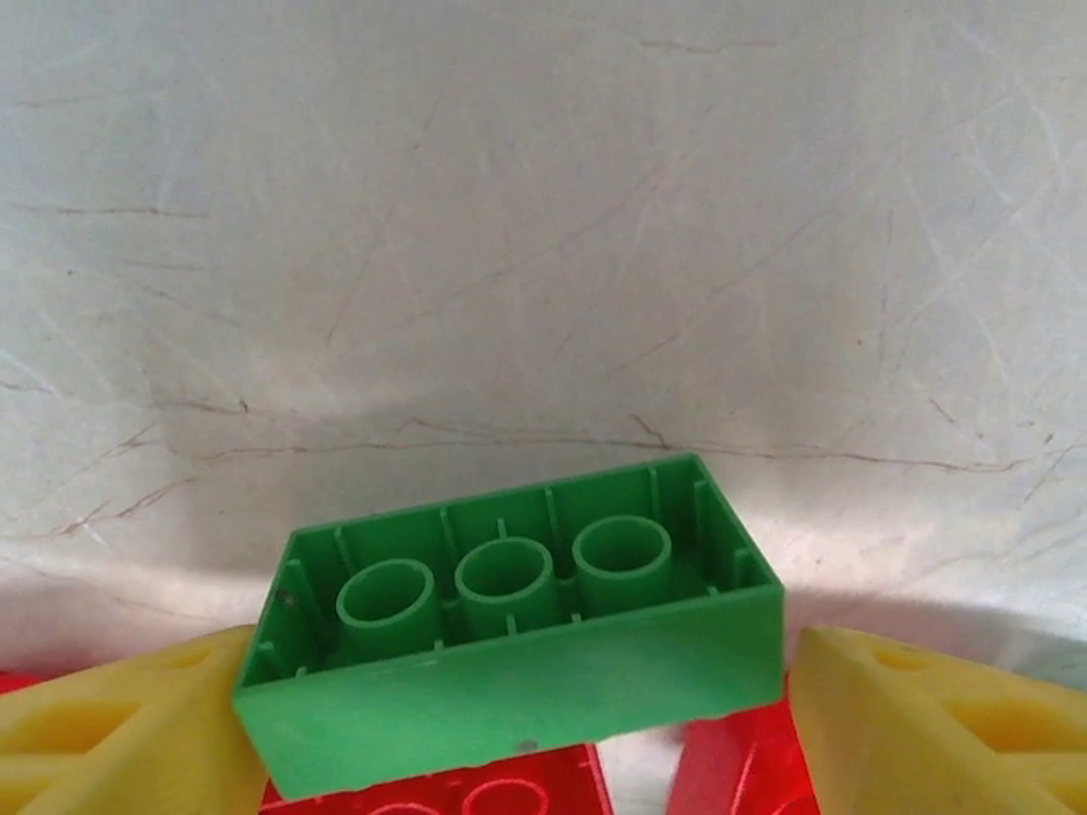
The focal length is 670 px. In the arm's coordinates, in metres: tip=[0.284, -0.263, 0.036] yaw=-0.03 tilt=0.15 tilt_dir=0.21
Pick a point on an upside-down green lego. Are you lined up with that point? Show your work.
Upside-down green lego: at (510, 622)
Where the gripper would land: (539, 661)
Gap right in the image ≈ -0.004 m
Gap up in the image ≈ 0.015 m
Image right, in the arm's axes = (cos(yaw), sin(yaw)) = (cos(-0.03), sin(-0.03)) = (1.000, -0.030)
Image up, in the arm's axes = (-sin(yaw), cos(yaw)) = (0.030, 1.000)
Move = gap right × image right + gap up × image up = -0.004 × (1.000, -0.030) + 0.015 × (0.030, 1.000) = (-0.004, 0.015) m
Goal = tip + move = (0.284, -0.263) + (-0.004, 0.015) = (0.280, -0.248) m
Length of the move = √((-0.004)² + 0.015²) = 0.016 m
Lined up (within 0.02 m)? 0.016 < 0.02, so yes
